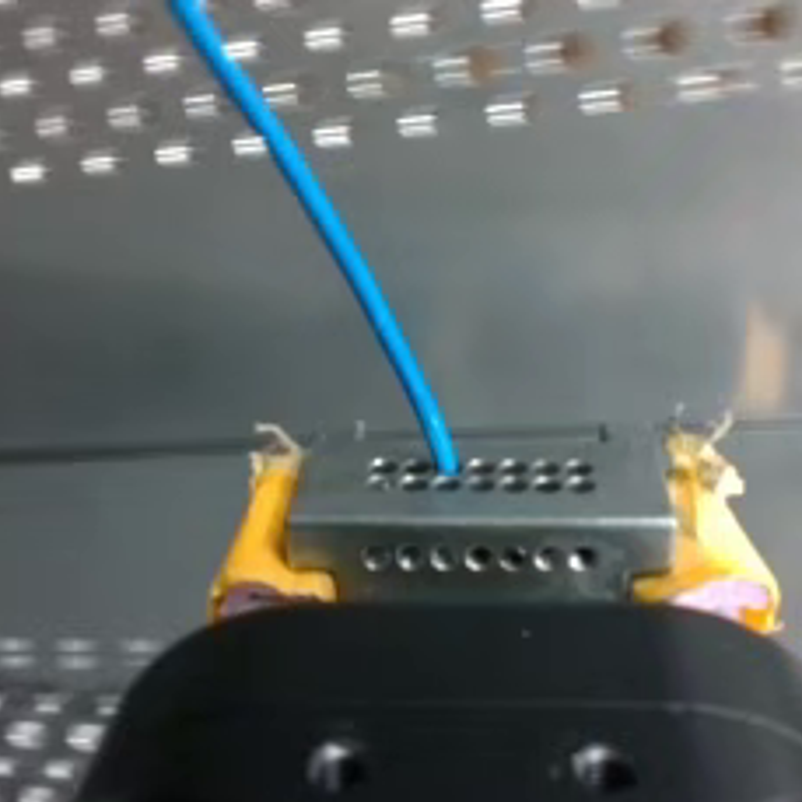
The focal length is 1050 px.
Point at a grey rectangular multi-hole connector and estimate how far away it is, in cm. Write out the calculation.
Position in the image: (544, 527)
Edges: (288, 525), (669, 513)
Size in the image = √((669 - 288)² + (525 - 513)²) = 381 px
Real size ≈ 4.3 cm
Depth = focal length · real size / size in the image = 1050 · 4.3 / 381 = 11.9 cm
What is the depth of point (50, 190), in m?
0.256
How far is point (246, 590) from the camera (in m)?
0.118
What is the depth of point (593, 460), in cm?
12.7
